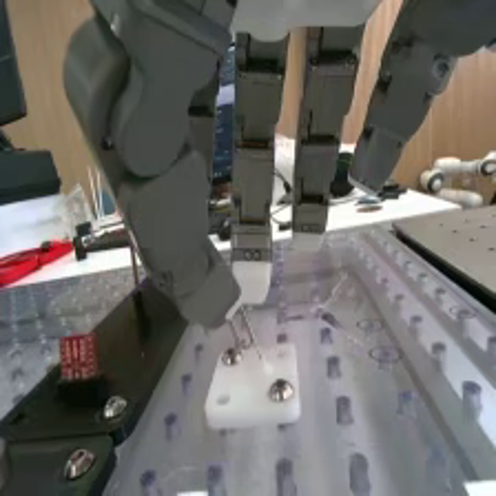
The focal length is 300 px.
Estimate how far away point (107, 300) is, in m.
0.295
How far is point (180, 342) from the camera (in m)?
0.194
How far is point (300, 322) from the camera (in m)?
0.190
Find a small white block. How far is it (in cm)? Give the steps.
Pixel: (238, 395)
Opposite edges: (209, 392), (297, 382)
Apparent size = √((297 − 209)² + (392 − 382)²) = 89 px
Actual size ≈ 3.9 cm
Distance from the camera = focal length × actual size / apparent size = 300 × 3.9 / 89 = 13.1 cm
